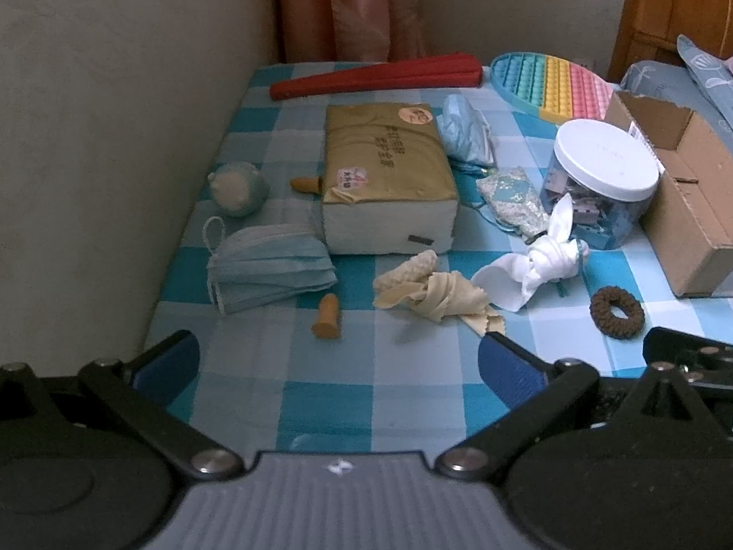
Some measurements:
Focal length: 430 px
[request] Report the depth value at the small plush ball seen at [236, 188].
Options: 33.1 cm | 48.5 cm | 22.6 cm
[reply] 33.1 cm
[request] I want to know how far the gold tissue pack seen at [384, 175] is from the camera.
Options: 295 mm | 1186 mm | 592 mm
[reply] 295 mm
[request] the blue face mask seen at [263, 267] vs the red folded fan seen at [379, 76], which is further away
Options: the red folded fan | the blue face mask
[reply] the red folded fan
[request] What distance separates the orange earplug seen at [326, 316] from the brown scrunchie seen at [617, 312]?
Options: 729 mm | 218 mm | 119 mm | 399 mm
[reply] 218 mm
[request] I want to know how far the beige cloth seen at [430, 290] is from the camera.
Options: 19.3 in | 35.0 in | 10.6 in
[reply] 10.6 in
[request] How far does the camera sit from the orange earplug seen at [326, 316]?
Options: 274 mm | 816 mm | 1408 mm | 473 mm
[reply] 274 mm
